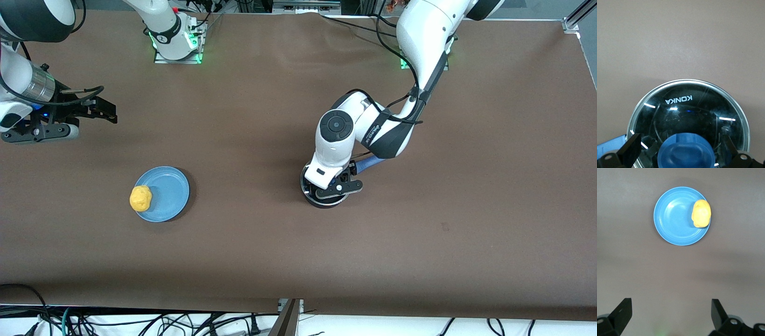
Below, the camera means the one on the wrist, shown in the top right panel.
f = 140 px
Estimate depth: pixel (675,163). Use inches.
About 5.6 in.
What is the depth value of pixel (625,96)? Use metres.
0.287 m or so.
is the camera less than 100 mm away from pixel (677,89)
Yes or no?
no
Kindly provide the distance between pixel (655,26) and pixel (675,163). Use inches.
My estimate is 9.4 in.
